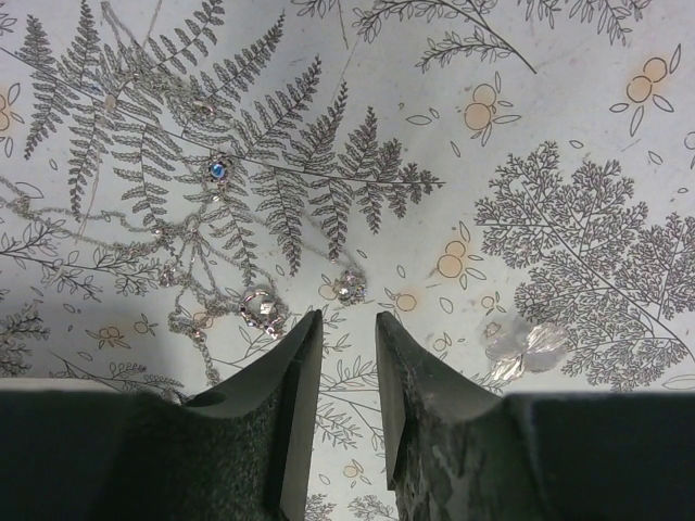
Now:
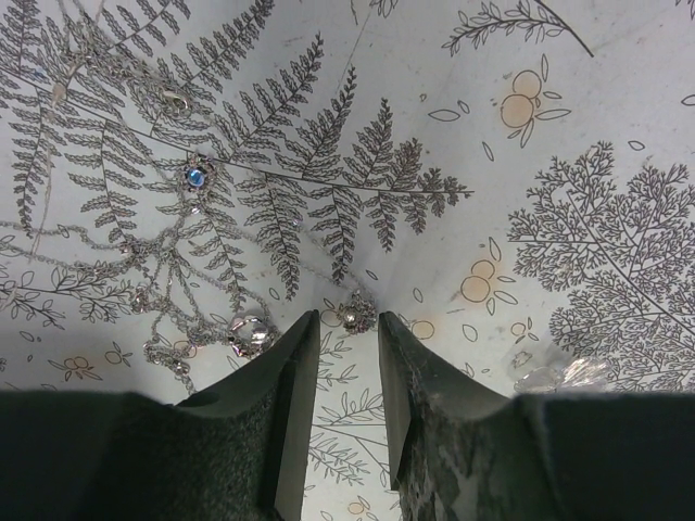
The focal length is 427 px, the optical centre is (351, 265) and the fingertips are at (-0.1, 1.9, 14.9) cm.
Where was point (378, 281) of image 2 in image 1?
[367, 259]
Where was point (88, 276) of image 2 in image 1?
[124, 254]
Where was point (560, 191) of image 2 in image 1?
[517, 182]
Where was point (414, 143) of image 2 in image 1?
[395, 143]
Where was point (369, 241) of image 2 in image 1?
[360, 224]
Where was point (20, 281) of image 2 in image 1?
[67, 259]
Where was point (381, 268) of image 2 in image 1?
[370, 248]
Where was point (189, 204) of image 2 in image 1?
[211, 193]
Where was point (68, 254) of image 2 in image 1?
[109, 236]
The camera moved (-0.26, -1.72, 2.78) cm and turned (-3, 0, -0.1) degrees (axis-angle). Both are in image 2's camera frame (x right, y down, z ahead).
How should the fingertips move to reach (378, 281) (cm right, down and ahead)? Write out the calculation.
Match in image 1: (367, 259)
Lens distortion: small
With the camera's turn undone = (367, 259) rotated by (3, 0, 0.1) degrees = (367, 237)
Disparity in y = 237 - 281 = -44 px
Pixels from centre = 237 - 265 = -28 px
Depth = (focal length × move down - pixels from centre × move ahead) / disparity = (427 × (-1.72) - (-28) × 2.78) / (-44) = (-734.44 - (-77.84)) / (-44) = -656.6 / (-44) = 14.9 cm
Right of the camera = (x - centre x) × depth / focal length = (378 - 351) × 14.9 / 427 = 0.9 cm
Down from the camera = (y - centre y) × depth / focal length = (281 - 265) × 14.9 / 427 = 0.6 cm
From the fingertips = (right, down, depth) - fingertips = (0.9, 0.6, 14.9) - (-0.1, 1.9, 14.9) = (1.0, -1.3, 0.0) cm
Between the fingers? maybe
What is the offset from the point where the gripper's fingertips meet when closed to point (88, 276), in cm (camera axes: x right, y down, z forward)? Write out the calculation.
Match in image 1: (124, 254)
Lens distortion: small
With the camera's turn undone = (124, 254) rotated by (3, 0, 0.1) degrees = (123, 231)
Disparity in y = 231 - 276 = -45 px
Pixels from centre = 231 - 265 = -34 px
Depth = (focal length × move down - pixels from centre × move ahead) / disparity = (427 × (-1.72) - (-34) × 2.78) / (-45) = (-734.44 - (-94.52)) / (-45) = -639.92 / (-45) = 14.2 cm
Right of the camera ≈ -8.9 cm
Down from the camera ≈ 0.4 cm
From the fingertips = (right, down, depth) - fingertips = (-8.9, 0.4, 14.2) - (-0.1, 1.9, 14.9) = (-8.8, -1.5, -0.7) cm
Between the fingers? no
